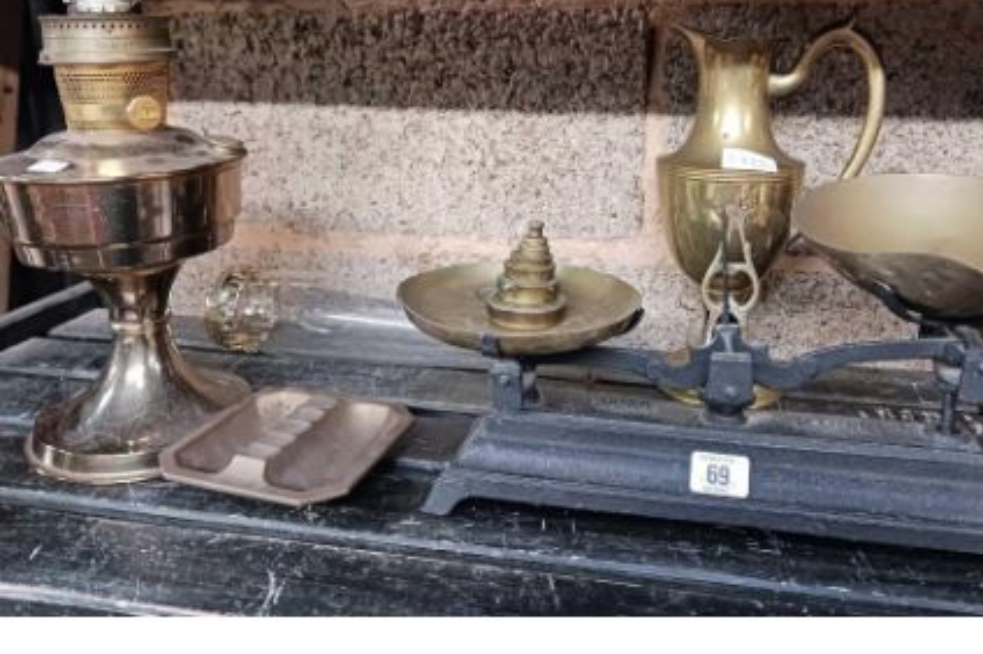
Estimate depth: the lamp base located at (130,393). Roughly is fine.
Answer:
103 centimeters.
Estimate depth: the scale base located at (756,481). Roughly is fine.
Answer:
90 centimeters.
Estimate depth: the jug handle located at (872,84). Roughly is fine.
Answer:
105 centimeters.
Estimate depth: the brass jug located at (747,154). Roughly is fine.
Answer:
103 centimeters.
